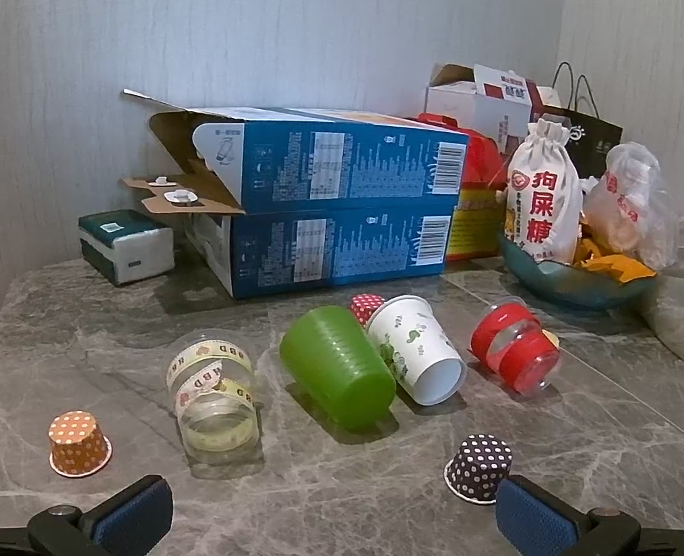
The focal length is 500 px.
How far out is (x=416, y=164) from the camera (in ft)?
2.009

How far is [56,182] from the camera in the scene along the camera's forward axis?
623 mm

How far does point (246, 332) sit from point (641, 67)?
3.192 ft

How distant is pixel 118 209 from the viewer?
0.687m

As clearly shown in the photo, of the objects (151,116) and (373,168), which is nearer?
(373,168)

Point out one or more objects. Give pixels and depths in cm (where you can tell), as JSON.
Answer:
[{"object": "white printed paper cup", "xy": [418, 349], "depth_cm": 39.8}, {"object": "green cup", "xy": [337, 376], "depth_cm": 35.6}, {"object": "red-banded clear cup", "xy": [515, 349]}, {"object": "small green-white box", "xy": [125, 244], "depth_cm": 57.2}, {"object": "marble table", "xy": [333, 528], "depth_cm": 28.1}]

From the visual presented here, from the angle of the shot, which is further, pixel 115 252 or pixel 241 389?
pixel 115 252

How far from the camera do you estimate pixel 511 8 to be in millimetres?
925

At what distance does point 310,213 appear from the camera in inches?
22.24

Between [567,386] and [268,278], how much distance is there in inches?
13.62

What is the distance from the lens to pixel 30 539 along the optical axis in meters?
0.071

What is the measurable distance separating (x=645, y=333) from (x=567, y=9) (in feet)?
2.696

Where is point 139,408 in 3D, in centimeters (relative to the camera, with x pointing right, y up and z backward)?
(-16.4, -10.1, -37.3)

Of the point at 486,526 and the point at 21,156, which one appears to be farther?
the point at 21,156

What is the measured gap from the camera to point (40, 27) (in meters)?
0.529

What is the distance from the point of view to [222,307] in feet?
1.795

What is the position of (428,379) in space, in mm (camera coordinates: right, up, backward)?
(70, -80, -392)

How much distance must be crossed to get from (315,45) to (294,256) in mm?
398
